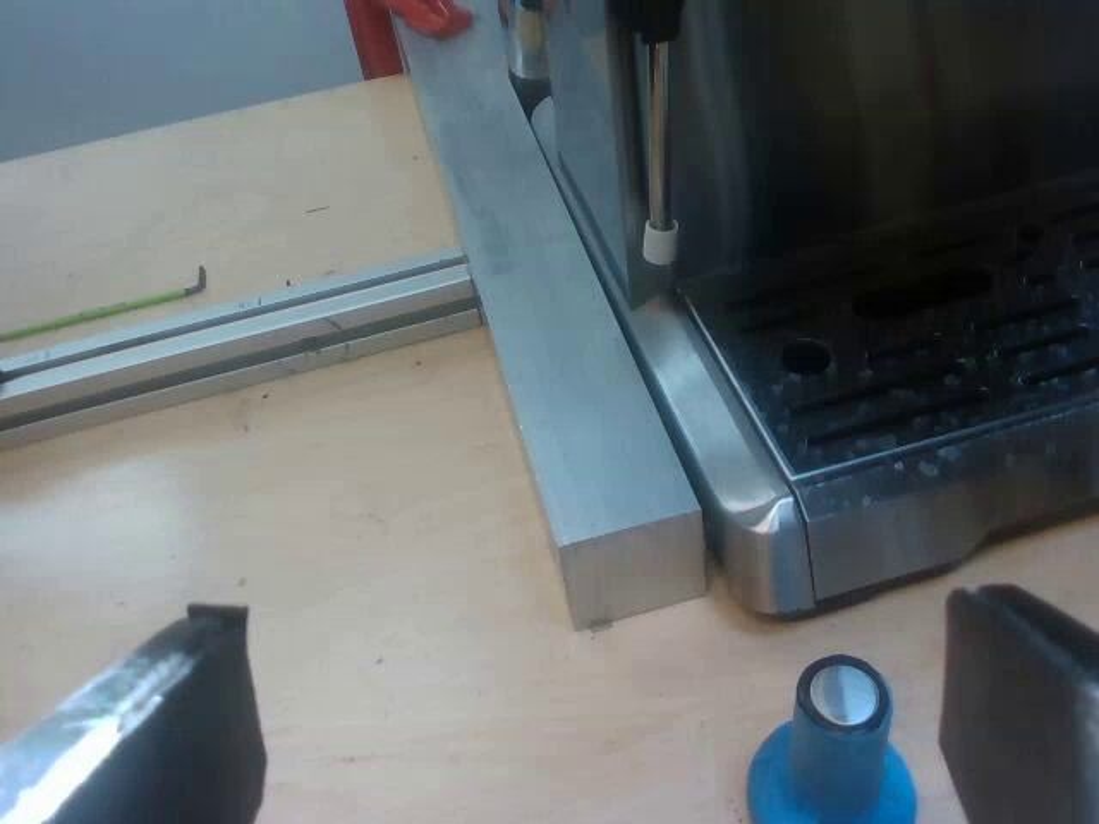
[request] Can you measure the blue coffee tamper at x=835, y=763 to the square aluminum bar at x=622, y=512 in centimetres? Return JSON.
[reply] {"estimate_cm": 10.7}
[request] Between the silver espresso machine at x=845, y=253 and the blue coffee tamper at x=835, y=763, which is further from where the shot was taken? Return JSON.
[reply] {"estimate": "silver espresso machine"}
